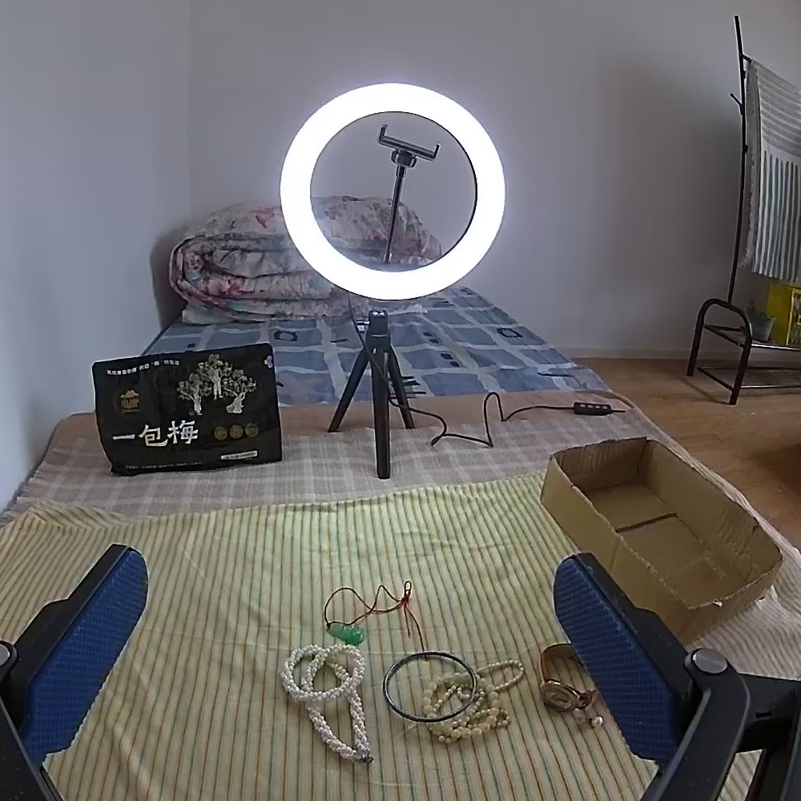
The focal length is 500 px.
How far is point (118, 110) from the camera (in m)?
0.850
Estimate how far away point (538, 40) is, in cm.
138.3
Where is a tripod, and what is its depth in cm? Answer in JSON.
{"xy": [376, 353], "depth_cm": 61.4}
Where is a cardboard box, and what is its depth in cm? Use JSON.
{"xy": [674, 541], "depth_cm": 44.5}
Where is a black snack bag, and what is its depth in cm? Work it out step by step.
Location: (172, 411)
Opposite edges: (181, 352), (192, 469)
Apparent size = √((192 − 181)² + (469 − 352)²) = 118 px
Actual size ≈ 14.8 cm
Depth = focal length × actual size / apparent size = 500 × 14.8 / 118 = 62.7 cm
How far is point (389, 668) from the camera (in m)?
0.345
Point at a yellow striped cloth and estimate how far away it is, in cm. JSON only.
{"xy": [199, 780], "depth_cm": 25.2}
